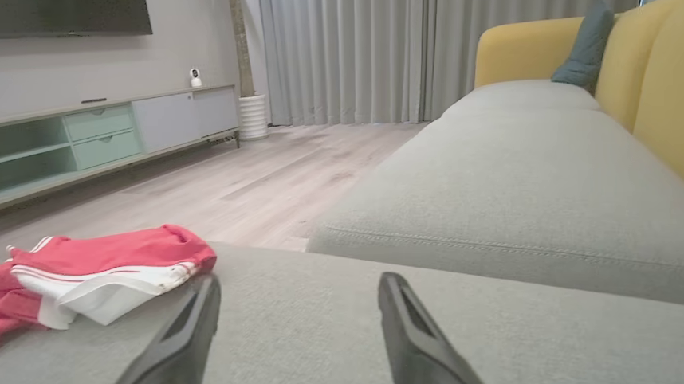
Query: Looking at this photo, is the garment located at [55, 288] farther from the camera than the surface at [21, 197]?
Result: no
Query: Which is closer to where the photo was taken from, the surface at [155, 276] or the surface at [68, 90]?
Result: the surface at [155, 276]
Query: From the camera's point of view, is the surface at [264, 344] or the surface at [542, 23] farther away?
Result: the surface at [542, 23]
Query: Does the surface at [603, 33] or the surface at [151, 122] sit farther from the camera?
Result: the surface at [151, 122]
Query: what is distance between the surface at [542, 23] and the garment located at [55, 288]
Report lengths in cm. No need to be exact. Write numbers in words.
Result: two hundred seventy-six centimetres
